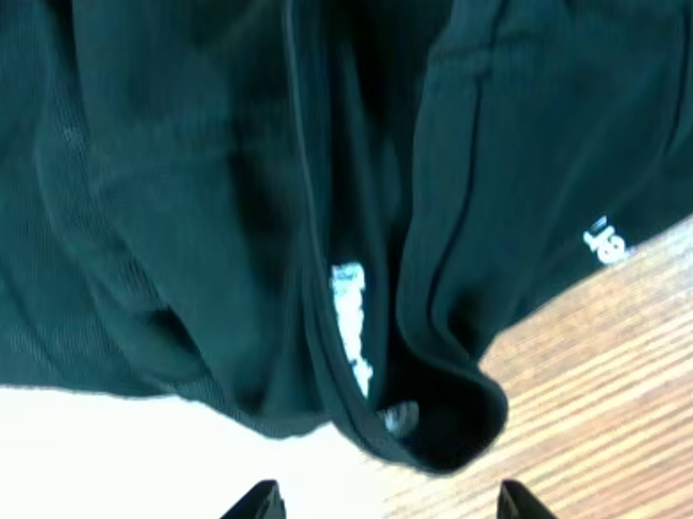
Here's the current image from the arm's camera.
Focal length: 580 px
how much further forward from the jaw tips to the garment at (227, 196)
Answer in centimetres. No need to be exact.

Around 7 cm.

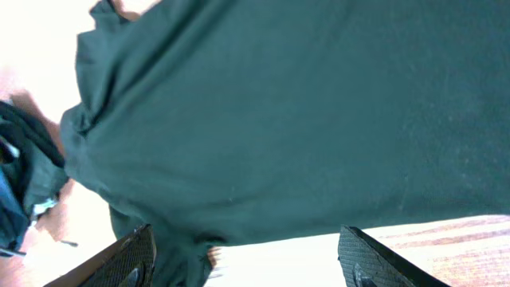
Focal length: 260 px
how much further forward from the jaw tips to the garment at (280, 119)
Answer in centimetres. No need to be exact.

Around 21 cm.

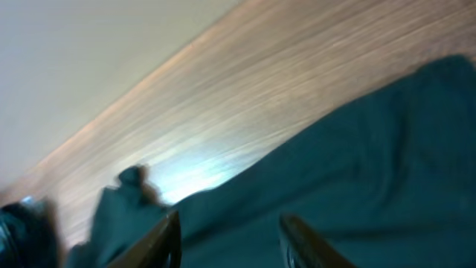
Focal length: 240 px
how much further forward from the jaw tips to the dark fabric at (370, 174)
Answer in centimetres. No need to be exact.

Around 11 cm.

